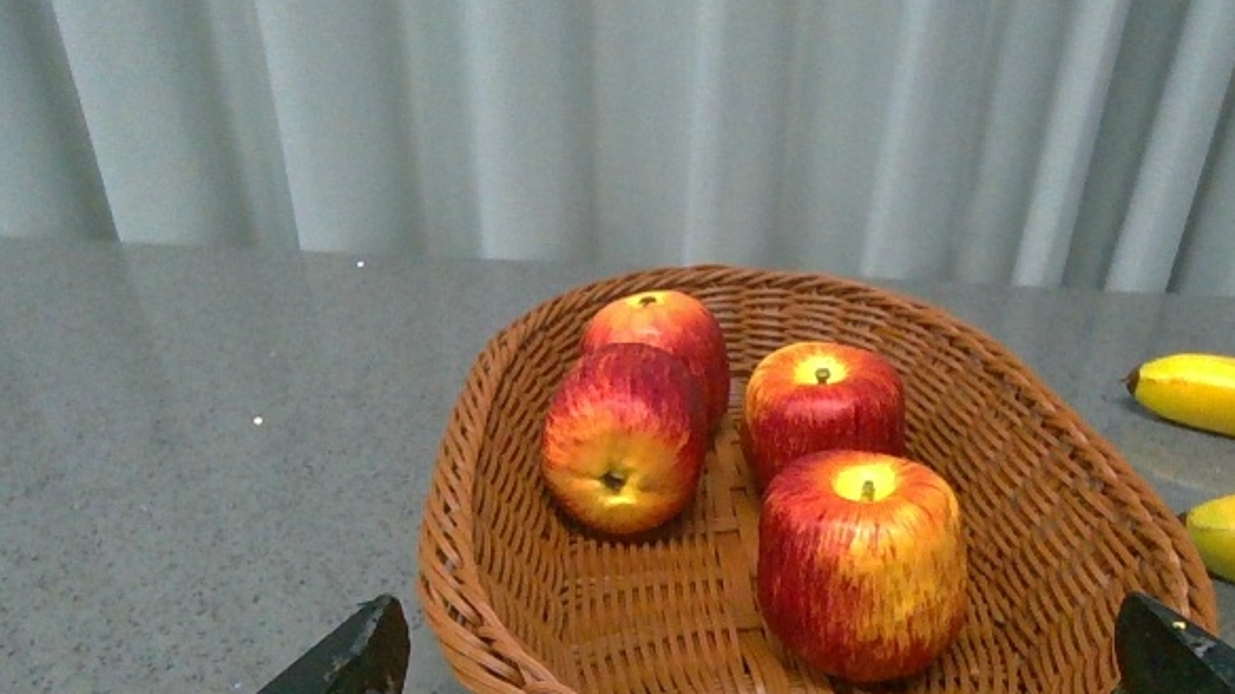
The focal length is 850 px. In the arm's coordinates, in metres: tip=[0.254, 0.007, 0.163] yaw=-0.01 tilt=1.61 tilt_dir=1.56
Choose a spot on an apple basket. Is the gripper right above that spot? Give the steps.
Apple basket: pixel (622, 656)
Where the gripper would land: below the picture
Gap right in the picture ~ -0.020 m
Gap up in the picture ~ 0.137 m
Picture right, in the arm's axes = (cos(yaw), sin(yaw)) = (cos(-0.01), sin(-0.01)) = (1.000, -0.010)
Picture up, in the arm's axes = (-sin(yaw), cos(yaw)) = (0.010, 1.000)
Move = gap right * picture right + gap up * picture up = -0.020 * (1.000, -0.010) + 0.137 * (0.010, 1.000) = (-0.019, 0.137) m
Goal = tip + move = (0.254, 0.007) + (-0.019, 0.137) = (0.235, 0.144) m
Length of the move = sqrt((-0.019)**2 + 0.137**2) = 0.138 m
Lined up (within 0.02 m)? 0.138 >= 0.02, so no
